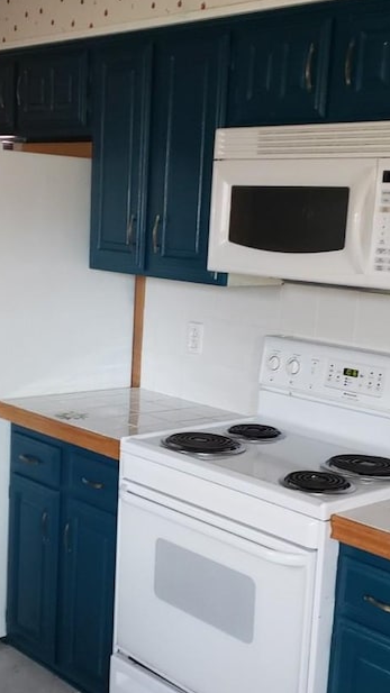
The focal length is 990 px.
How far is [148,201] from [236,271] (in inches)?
20.7

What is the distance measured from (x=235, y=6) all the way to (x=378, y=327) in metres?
1.01

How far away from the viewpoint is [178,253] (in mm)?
3175

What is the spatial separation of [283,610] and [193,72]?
5.40ft

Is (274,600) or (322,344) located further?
(322,344)

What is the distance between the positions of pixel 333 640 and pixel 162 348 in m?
1.57

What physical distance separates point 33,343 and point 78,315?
0.69ft

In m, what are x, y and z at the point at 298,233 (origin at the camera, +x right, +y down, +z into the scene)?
(0.28, -0.30, 2.69)

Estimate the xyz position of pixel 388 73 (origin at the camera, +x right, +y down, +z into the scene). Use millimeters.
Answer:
(476, -672, 2490)

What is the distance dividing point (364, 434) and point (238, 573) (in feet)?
2.07

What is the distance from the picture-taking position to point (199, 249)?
3.10m

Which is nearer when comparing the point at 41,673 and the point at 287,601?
the point at 287,601

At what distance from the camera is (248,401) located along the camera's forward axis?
3.31 metres

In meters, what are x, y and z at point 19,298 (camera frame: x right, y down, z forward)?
(-0.61, -0.17, 3.42)

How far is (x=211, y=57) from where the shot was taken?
299 centimetres

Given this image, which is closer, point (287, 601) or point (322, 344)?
point (287, 601)

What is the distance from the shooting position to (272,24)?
9.18 ft

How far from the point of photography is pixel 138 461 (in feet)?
9.07

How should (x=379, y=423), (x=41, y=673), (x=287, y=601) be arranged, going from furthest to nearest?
1. (x=41, y=673)
2. (x=379, y=423)
3. (x=287, y=601)

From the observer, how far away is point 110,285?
3.67 metres

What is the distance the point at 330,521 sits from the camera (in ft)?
7.40

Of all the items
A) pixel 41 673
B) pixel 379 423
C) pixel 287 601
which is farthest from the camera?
pixel 41 673

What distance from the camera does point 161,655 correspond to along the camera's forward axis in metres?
2.70
